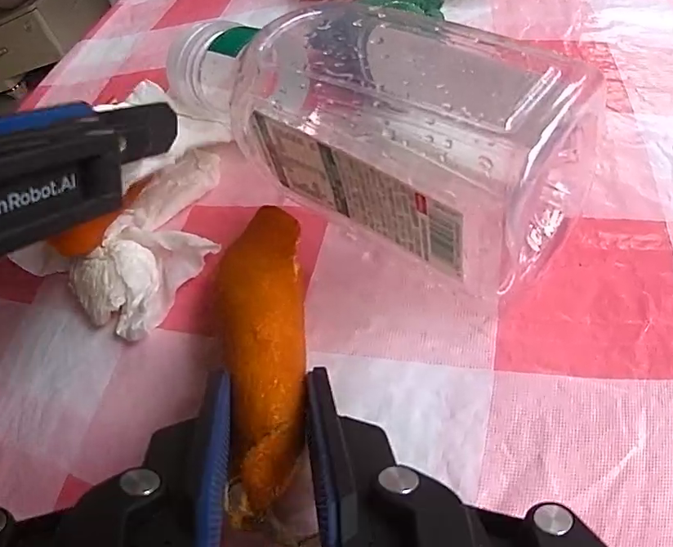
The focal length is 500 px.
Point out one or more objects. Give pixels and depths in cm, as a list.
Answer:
- long orange peel [265,303]: 12.8 cm
- tissue [127,280]: 14.9 cm

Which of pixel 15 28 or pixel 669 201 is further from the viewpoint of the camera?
pixel 15 28

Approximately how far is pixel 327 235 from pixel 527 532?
11.1cm

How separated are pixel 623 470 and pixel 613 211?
0.260 ft

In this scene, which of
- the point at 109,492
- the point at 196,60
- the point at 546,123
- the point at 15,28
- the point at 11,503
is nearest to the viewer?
the point at 109,492

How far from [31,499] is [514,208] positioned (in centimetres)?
15.5

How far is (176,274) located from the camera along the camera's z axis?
15.8 cm

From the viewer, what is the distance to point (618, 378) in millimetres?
111

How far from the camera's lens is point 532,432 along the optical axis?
10.9 cm

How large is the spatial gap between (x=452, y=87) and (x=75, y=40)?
4.984 feet

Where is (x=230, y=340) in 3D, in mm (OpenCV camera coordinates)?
(-27, 17, 125)

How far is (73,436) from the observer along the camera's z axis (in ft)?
0.437

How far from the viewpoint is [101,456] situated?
0.128m

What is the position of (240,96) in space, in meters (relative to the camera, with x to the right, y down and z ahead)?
(-0.027, -0.052, 0.139)

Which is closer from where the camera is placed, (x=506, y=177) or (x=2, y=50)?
(x=506, y=177)

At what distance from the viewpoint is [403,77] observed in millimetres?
114

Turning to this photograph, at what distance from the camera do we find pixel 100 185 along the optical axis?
0.291 feet

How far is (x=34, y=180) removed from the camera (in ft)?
0.248
